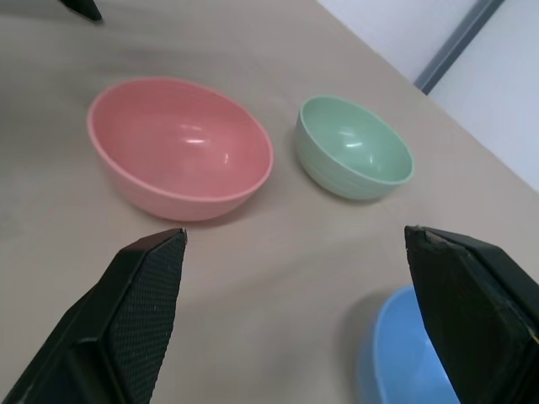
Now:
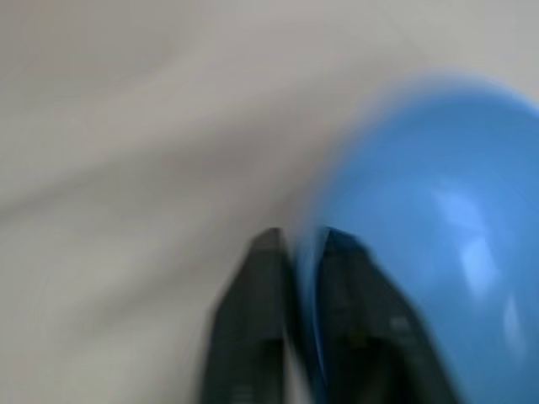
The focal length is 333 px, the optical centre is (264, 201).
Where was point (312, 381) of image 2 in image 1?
on the gripper
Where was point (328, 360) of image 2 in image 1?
on the gripper
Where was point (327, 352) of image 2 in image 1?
on the gripper
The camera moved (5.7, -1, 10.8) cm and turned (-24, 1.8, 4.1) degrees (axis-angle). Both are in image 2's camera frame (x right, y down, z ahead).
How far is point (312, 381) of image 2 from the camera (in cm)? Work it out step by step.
Same point in image 1: it moves with the camera, so can't triangulate
Estimated depth: about 6.8 cm
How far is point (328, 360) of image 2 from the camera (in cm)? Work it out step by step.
Same point in image 1: it moves with the camera, so can't triangulate
Estimated depth: about 6.4 cm
